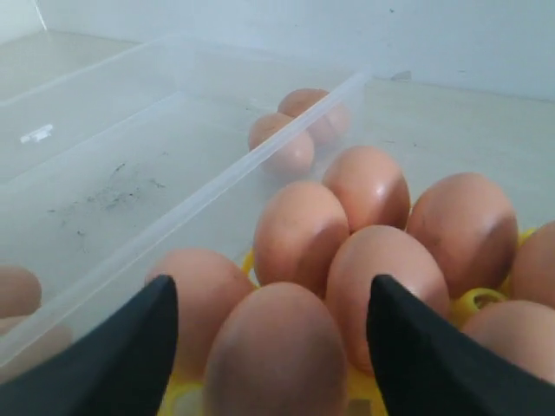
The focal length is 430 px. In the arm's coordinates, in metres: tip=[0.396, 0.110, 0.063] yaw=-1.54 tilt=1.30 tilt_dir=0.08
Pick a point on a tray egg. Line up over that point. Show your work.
Tray egg: pixel (275, 347)
Spot straight below the gripper: (274, 304)
Error right in the image ≈ 0.000 m
Error up in the image ≈ -0.013 m
Image right, in the arm's axes = (cos(yaw), sin(yaw)) = (cos(-1.54), sin(-1.54)) = (0.031, -1.000)
Image up, in the arm's axes = (-sin(yaw), cos(yaw)) = (1.000, 0.031)
Move = error right × image right + error up × image up = 0.000 × (0.031, -1.000) + (-0.013) × (1.000, 0.031) = (-0.013, 0.000) m
Goal = tip + move = (0.396, 0.110) + (-0.013, 0.000) = (0.383, 0.110) m
Length of the move = √((-0.013)² + 0.000²) = 0.013 m
Lined up to begin with (within 0.02 m)? 0.013 < 0.02, so yes
